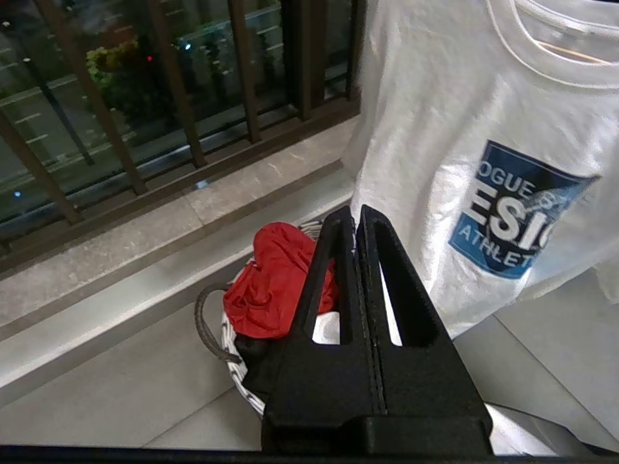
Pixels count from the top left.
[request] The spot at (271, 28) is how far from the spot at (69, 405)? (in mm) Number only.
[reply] 1020
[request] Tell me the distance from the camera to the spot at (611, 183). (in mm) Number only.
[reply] 430
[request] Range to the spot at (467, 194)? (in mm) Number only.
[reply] 524
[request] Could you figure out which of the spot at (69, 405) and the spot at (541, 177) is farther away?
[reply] spot at (69, 405)
